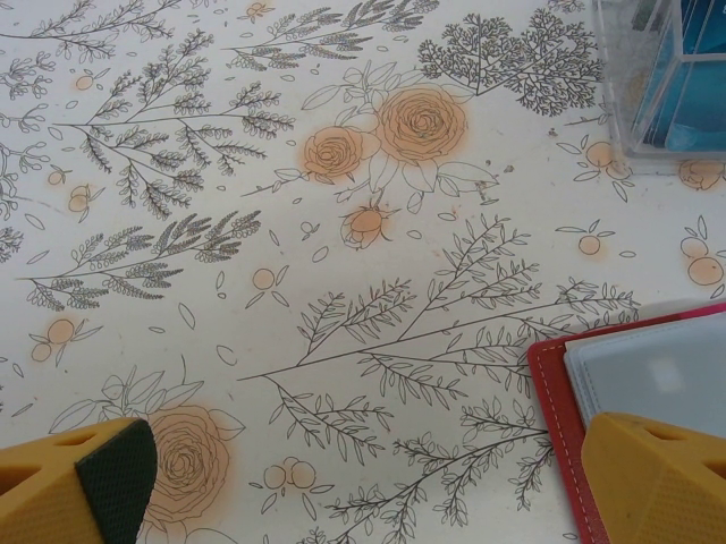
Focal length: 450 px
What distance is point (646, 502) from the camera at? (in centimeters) 7.4 centimeters
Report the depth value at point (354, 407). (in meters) 0.168 meters
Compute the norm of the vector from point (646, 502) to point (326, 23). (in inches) 9.2 inches
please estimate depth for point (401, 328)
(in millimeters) 175 millimeters
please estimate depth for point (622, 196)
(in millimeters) 183 millimeters
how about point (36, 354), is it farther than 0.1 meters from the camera yes
